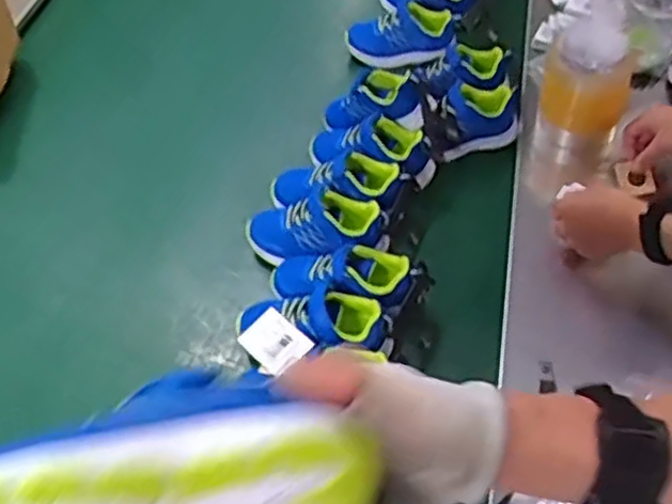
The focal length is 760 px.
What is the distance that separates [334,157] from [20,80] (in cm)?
54.7

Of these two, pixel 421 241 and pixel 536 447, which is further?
pixel 421 241

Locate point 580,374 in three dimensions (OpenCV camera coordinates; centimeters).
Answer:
(32.2, 16.1, 97.7)

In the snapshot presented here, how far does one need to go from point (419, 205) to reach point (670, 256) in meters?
0.318

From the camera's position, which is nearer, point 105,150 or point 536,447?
point 536,447

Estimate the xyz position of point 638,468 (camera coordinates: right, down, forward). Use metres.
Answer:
(0.146, 0.105, 0.354)

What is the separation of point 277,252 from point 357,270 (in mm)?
112

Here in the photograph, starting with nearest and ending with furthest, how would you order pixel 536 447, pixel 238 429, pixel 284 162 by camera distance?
pixel 238 429 < pixel 536 447 < pixel 284 162

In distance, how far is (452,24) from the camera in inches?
45.24

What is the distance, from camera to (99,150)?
3.461 ft

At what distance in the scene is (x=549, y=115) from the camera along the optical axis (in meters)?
0.958

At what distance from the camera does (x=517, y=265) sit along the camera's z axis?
1018 millimetres

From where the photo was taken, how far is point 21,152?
1057 millimetres

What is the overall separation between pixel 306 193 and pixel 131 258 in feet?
0.728

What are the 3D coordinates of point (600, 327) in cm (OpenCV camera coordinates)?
(35.2, 10.0, 98.5)

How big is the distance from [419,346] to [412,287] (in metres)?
0.063

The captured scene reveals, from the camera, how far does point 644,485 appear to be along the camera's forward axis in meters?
0.358

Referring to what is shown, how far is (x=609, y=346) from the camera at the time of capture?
977 mm

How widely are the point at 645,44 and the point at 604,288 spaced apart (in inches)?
17.23

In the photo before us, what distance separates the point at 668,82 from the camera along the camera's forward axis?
3.338 ft

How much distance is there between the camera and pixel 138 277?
923mm

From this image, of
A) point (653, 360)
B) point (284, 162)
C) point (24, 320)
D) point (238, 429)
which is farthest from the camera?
point (284, 162)
